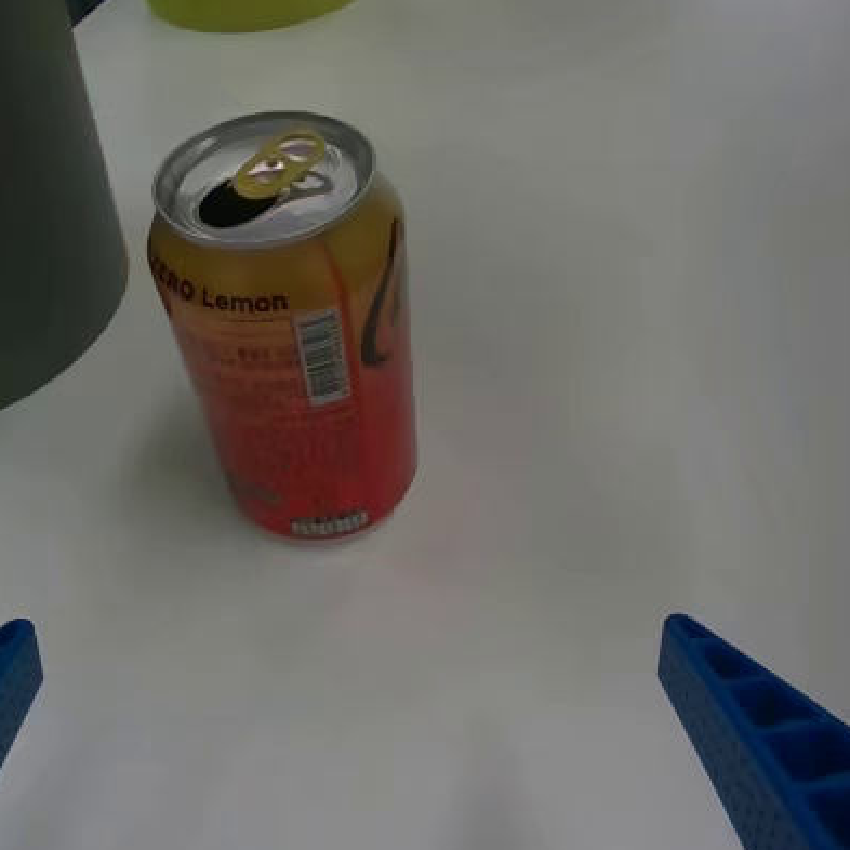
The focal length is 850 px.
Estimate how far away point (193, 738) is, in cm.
24.3
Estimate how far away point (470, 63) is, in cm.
47.8
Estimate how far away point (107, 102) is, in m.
0.49
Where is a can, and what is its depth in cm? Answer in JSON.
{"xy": [282, 273], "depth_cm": 19.5}
